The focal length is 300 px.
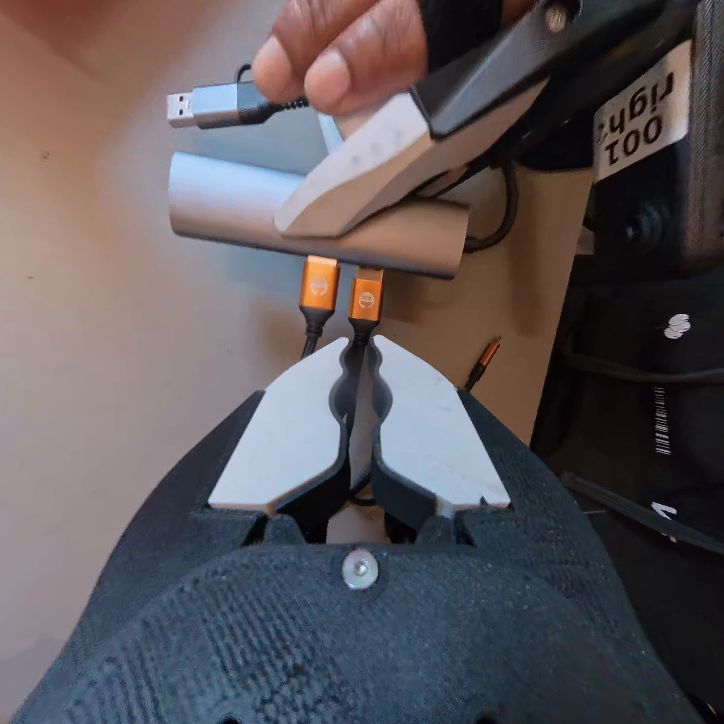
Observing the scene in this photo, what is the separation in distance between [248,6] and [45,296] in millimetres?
169

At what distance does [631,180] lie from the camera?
12.8 centimetres

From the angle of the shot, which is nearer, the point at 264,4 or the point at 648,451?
the point at 264,4

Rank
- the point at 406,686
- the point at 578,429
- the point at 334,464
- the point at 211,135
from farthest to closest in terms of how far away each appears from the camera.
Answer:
the point at 578,429 > the point at 211,135 > the point at 334,464 > the point at 406,686

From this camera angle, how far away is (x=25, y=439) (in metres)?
0.132

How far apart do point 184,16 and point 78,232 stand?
111 millimetres

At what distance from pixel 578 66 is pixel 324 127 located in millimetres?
94

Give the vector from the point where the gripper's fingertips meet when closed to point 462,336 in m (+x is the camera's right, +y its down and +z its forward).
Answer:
(0.076, -0.010, 0.084)

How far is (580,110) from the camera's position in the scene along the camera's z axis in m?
0.133

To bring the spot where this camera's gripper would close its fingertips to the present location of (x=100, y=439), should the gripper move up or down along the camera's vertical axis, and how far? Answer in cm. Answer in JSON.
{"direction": "down", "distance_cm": 4.6}

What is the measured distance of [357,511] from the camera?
0.206m

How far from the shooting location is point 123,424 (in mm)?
147

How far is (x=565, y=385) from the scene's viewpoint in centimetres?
26.8

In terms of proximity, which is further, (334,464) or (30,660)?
(30,660)

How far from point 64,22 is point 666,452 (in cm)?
40.7

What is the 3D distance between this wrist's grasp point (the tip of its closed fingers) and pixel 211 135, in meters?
0.126

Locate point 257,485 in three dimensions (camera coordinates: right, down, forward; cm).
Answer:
(-2.3, 2.7, 6.7)

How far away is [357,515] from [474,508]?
0.163m

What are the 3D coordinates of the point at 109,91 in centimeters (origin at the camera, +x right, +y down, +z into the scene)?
(-11.0, -11.8, 13.2)

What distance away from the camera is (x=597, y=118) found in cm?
13.9

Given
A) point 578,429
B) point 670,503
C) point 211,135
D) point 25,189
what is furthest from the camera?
point 578,429

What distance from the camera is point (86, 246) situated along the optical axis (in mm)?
134

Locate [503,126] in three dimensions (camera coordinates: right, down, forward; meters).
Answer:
(0.048, -0.080, 0.103)

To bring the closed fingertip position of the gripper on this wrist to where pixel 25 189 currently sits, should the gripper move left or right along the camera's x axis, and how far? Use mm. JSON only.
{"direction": "left", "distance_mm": 138}

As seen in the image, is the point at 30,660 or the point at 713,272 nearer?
the point at 30,660

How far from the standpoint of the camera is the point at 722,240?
112 mm
